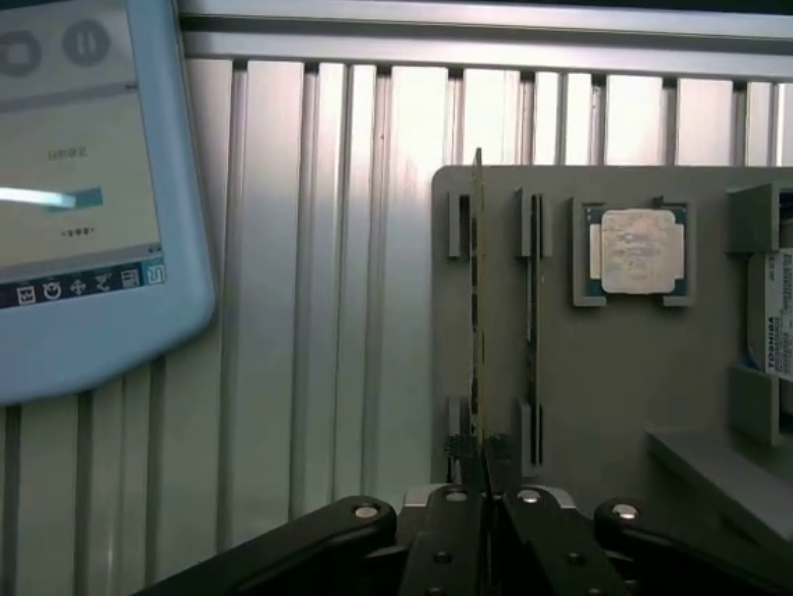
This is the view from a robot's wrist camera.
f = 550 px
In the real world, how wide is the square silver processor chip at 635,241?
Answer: ~4.9cm
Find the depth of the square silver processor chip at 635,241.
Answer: ~28.2cm
